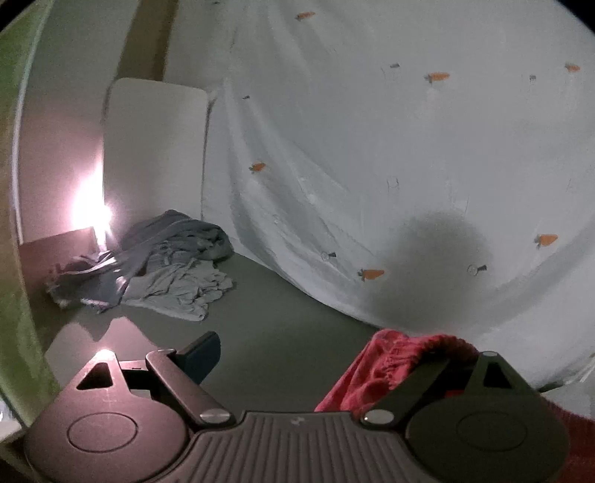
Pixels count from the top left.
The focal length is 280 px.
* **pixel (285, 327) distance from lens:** 24.8 inches
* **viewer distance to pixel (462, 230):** 23.6 inches
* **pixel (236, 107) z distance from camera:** 33.8 inches
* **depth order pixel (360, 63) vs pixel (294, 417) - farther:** pixel (360, 63)
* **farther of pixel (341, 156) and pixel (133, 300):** pixel (341, 156)
